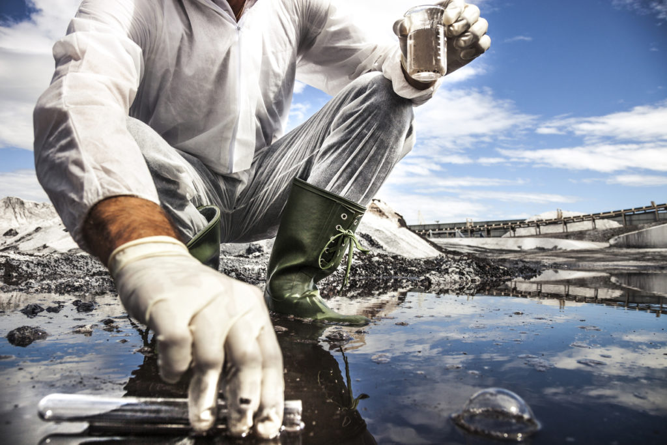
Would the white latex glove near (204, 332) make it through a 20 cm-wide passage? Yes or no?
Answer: yes
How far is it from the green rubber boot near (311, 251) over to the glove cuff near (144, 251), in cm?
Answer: Best guess: 49.4 cm.
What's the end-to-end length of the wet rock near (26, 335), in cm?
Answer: Roughly 6.4 cm at its longest.
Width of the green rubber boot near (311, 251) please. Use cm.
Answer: Looks like 17.8 cm.
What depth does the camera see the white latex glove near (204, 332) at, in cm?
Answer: 44.6 cm, roughly.
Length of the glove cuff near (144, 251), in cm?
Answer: close to 7.8 cm
